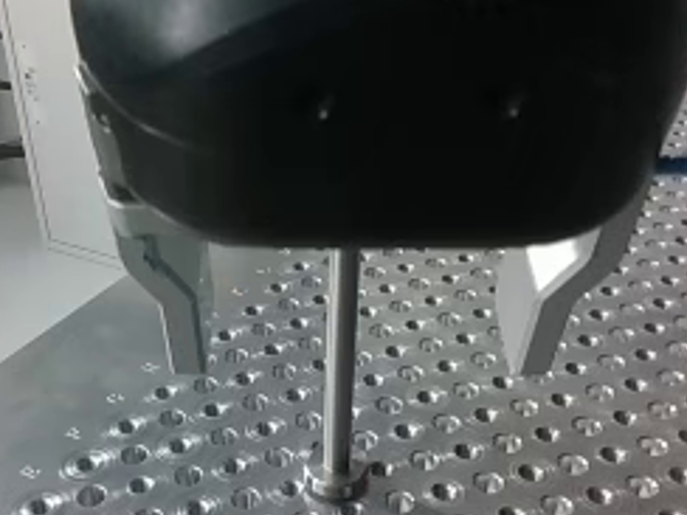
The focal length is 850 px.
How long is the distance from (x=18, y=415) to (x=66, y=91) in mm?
1406

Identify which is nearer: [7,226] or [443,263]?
[443,263]

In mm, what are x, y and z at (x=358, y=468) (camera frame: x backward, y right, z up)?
(-255, 5, -64)

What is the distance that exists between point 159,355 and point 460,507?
123 mm

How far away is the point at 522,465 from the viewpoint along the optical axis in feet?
0.866

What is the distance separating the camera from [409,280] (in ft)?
1.186

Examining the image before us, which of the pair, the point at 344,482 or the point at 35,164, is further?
the point at 35,164

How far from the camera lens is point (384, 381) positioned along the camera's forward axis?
0.299 metres

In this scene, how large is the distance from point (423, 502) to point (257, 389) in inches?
2.88

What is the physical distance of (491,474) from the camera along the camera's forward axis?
0.853 feet

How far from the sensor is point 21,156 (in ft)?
6.479

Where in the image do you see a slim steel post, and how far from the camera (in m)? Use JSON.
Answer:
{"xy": [342, 409], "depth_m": 0.238}

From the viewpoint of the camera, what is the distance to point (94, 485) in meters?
0.248

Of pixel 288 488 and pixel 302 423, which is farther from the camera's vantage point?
pixel 302 423

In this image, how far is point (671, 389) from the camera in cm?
30.0

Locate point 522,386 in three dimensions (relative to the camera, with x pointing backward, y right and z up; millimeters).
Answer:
(-299, 62, -45)

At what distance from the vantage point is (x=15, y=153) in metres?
1.971

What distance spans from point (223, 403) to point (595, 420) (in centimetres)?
12.3
